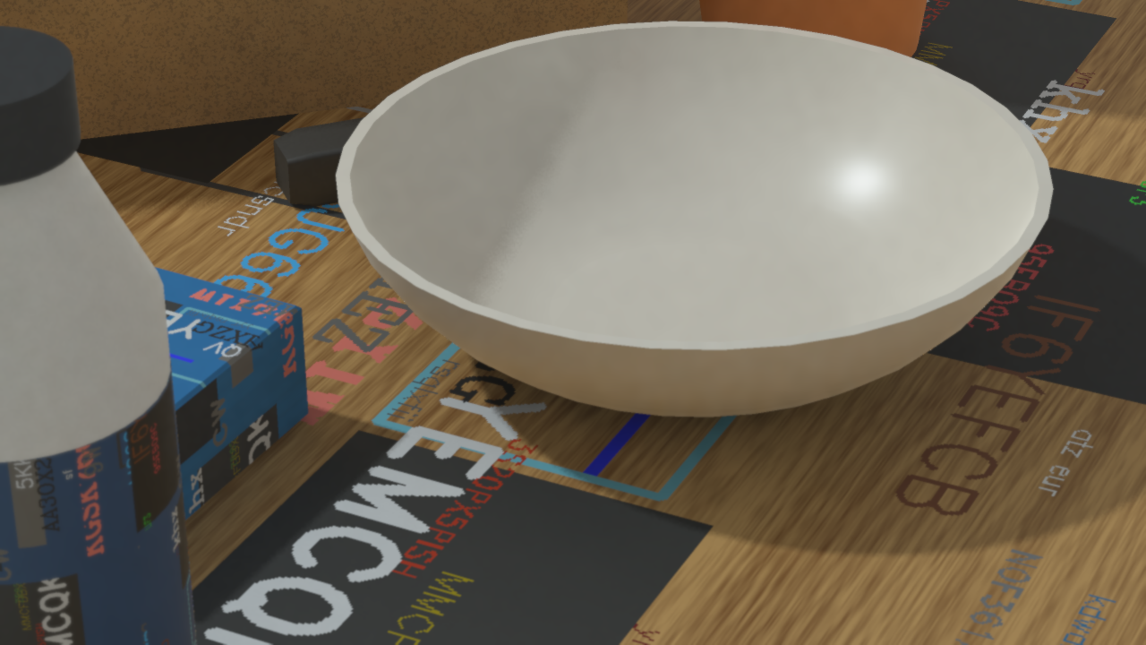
Is the bowl seen at (693, 211) nearer than 300 millimeters to the camera or not?
A. No
B. Yes
Answer: A
Is the spot at pixel (898, 511) nearer than 1000 millimeters to the camera or not?
A. No
B. Yes
Answer: B
Estimate how far from the lens the spot at pixel (1025, 15) is.
A. 3588 millimeters
B. 1658 millimeters
C. 766 millimeters
D. 354 millimeters
Answer: C
